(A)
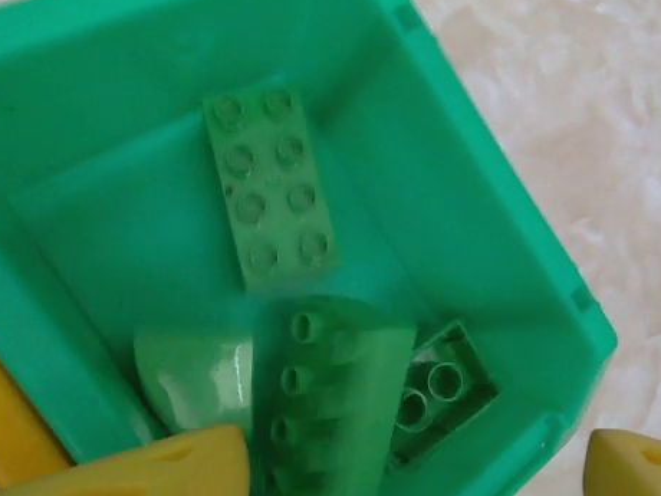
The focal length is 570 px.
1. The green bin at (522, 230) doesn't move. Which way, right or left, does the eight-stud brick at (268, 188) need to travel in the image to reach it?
Right.
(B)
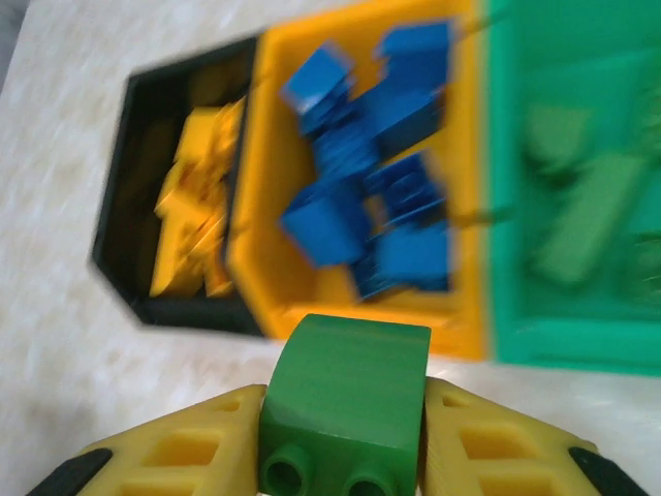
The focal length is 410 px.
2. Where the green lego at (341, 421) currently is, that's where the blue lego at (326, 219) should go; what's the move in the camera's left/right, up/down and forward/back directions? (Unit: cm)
Right 0.4 cm, down 4.9 cm, back 13.5 cm.
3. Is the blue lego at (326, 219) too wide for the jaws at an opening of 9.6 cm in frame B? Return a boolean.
False
